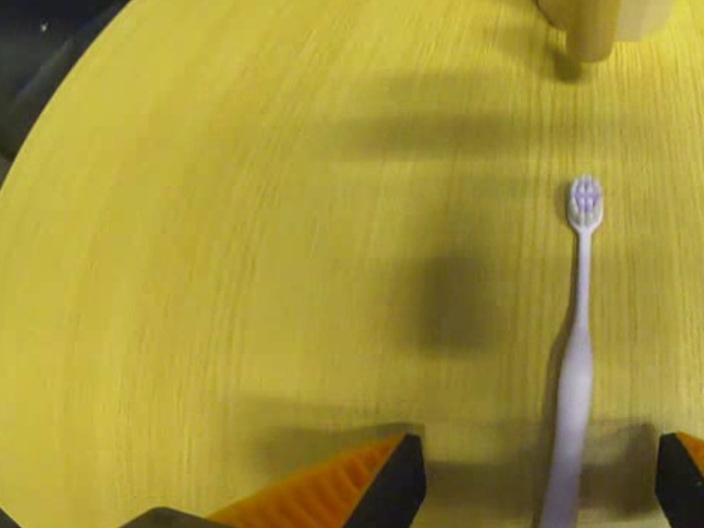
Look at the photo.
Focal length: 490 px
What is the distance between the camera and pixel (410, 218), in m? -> It's 0.18m away.
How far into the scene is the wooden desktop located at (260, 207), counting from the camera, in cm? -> 21cm, roughly.
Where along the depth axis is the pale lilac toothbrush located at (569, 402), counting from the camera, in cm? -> Approximately 13cm.
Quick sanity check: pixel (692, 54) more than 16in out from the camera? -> no
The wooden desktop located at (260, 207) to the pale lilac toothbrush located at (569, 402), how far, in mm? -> Somewhere around 152mm.
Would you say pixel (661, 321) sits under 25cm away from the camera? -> yes
